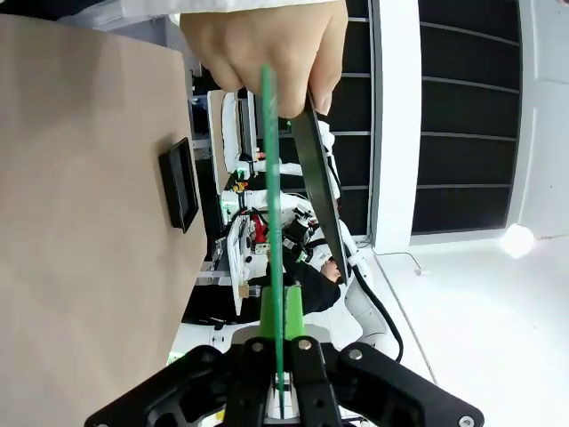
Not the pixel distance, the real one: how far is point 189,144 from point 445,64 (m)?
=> That's roughly 4.812m.
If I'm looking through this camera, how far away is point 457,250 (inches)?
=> Looks like 198.4in.
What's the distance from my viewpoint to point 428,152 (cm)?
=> Looks like 477.4cm.
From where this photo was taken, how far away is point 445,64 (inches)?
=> Point 445,64 sits about 161.6in away.
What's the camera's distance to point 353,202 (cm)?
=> Point 353,202 sits about 523.9cm away.
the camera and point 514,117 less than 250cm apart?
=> No
